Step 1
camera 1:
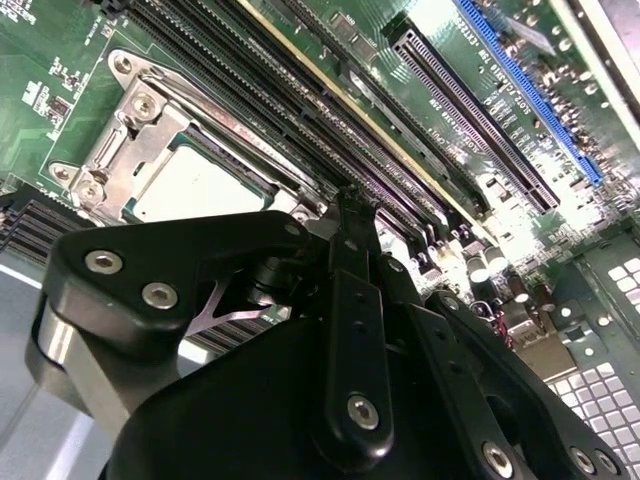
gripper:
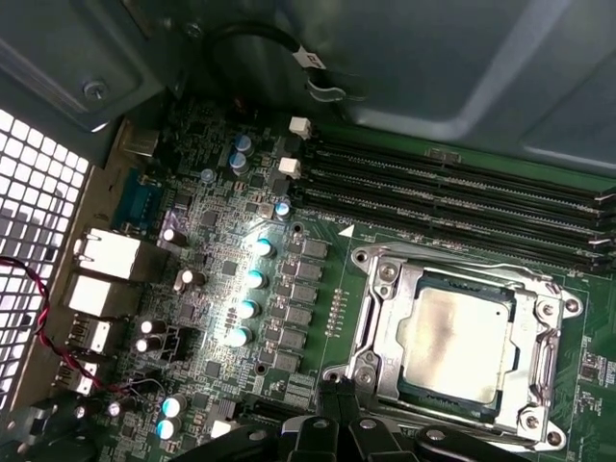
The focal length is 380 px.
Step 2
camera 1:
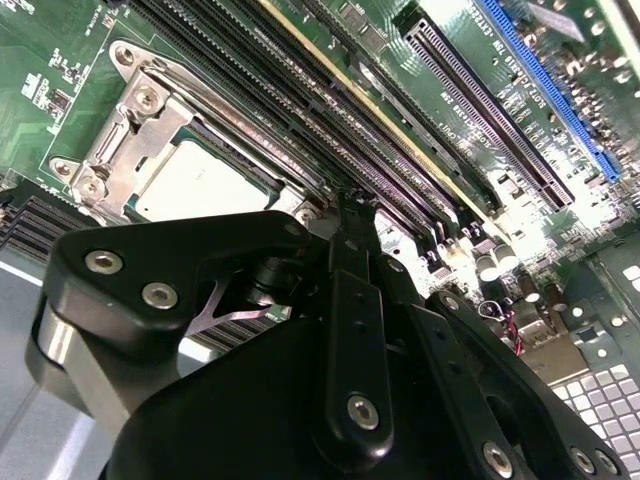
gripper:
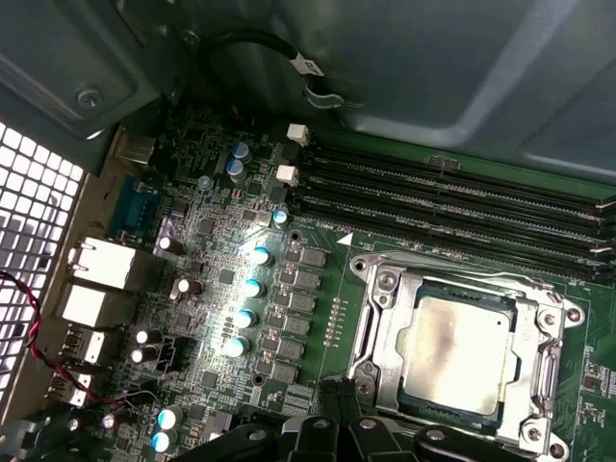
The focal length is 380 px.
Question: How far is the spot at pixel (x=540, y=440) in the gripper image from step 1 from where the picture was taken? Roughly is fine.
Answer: approx. 15 centimeters

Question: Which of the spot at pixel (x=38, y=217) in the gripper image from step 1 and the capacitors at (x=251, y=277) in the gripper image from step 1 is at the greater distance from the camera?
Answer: the capacitors at (x=251, y=277) in the gripper image from step 1

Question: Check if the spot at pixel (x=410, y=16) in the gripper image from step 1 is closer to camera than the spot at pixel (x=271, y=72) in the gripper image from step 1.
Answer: yes

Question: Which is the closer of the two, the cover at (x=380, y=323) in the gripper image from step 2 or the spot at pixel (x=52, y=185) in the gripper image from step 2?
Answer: the spot at pixel (x=52, y=185) in the gripper image from step 2

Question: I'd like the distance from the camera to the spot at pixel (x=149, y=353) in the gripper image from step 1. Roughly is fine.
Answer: approx. 17 centimeters

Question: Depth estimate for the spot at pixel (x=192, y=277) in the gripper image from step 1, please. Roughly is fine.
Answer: approx. 17 centimeters

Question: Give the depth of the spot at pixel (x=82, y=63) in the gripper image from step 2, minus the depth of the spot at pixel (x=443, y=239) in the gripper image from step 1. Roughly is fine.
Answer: -6 centimeters

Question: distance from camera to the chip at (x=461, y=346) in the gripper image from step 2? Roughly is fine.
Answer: approx. 16 centimeters

